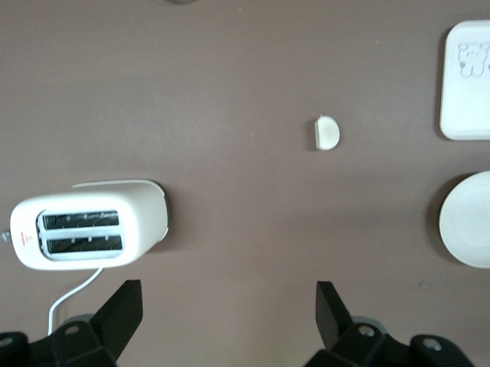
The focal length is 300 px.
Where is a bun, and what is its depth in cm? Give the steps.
Location: (328, 134)
Edges: (327, 116), (327, 150)
Apparent size = 150 - 116 = 34 px
Physical size: about 6.6 cm
Distance from the camera = focal length * physical size / apparent size = 300 * 6.6 / 34 = 58.2 cm
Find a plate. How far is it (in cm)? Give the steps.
Location: (468, 220)
Edges: (464, 180), (464, 263)
Apparent size = 263 - 180 = 83 px
Physical size: about 17.3 cm
Distance from the camera = focal length * physical size / apparent size = 300 * 17.3 / 83 = 62.5 cm
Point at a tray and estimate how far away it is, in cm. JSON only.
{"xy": [467, 107], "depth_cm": 58.4}
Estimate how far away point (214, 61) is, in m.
0.595
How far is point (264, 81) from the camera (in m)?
0.597
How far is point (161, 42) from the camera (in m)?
0.594
